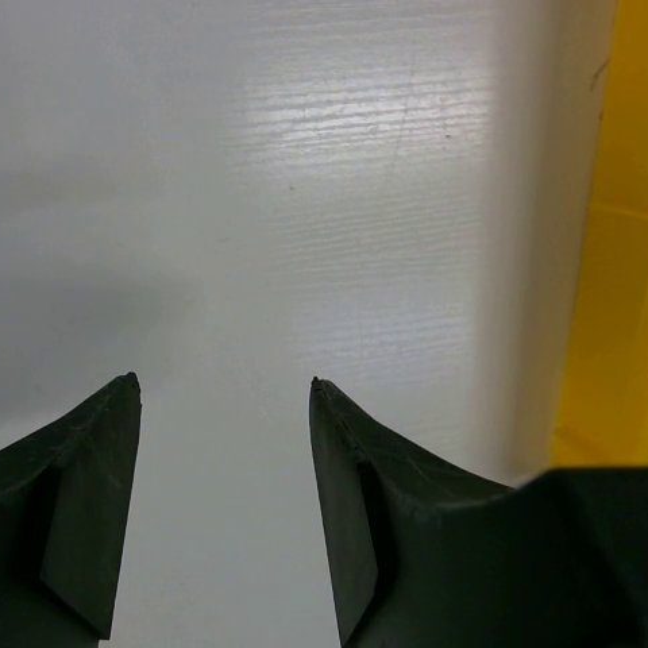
Operator: What is the depth value of the bin at (625, 270)? In millimeters, please. Format: JSON
Robot: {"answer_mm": 225}
Operator: Exercise: find the lateral displacement from the fingertips to the bin at (625, 270). In millimeters, please. Format: JSON Count right as positive.
Robot: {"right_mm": 168}
